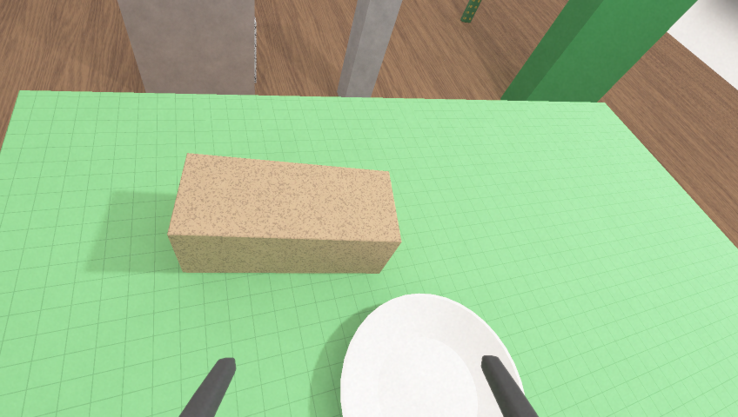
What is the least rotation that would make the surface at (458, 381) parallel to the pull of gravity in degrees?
90
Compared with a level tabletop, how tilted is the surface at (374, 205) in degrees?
0
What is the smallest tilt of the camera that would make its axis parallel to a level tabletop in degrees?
52
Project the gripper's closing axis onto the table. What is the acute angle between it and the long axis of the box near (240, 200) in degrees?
6
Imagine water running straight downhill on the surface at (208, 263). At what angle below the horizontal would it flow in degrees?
90
